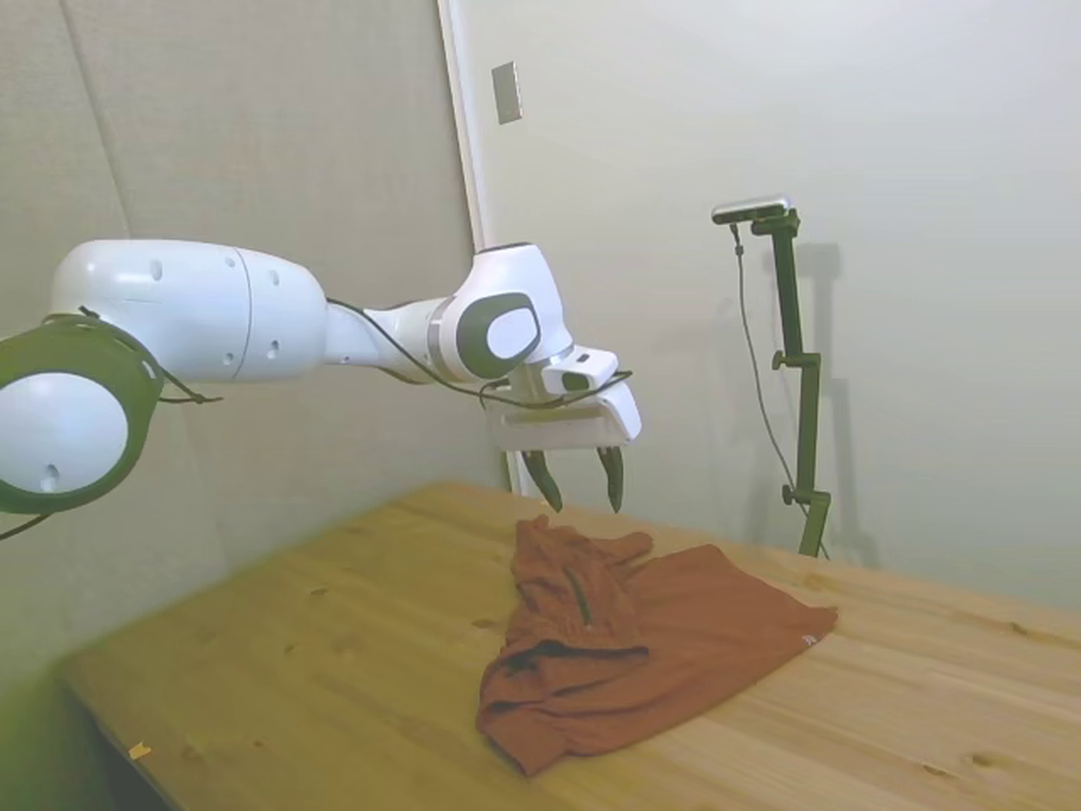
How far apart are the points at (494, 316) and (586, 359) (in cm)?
14.2
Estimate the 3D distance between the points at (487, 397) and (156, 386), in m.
0.465
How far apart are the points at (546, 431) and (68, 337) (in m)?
0.521
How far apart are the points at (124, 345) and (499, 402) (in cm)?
46.9
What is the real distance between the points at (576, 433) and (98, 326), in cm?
50.8
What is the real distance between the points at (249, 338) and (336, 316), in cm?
17.2
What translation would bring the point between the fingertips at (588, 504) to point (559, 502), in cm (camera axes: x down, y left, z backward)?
0.0, 3.7, -1.7
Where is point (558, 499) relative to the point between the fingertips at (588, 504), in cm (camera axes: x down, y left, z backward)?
-0.5, 3.9, -1.4
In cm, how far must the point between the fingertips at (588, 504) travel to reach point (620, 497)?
5.0
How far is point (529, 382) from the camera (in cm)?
77.1
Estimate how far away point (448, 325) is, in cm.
68.1
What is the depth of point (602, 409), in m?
0.774
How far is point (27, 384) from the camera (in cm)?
36.7
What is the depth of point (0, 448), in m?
0.358
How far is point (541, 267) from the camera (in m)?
0.744
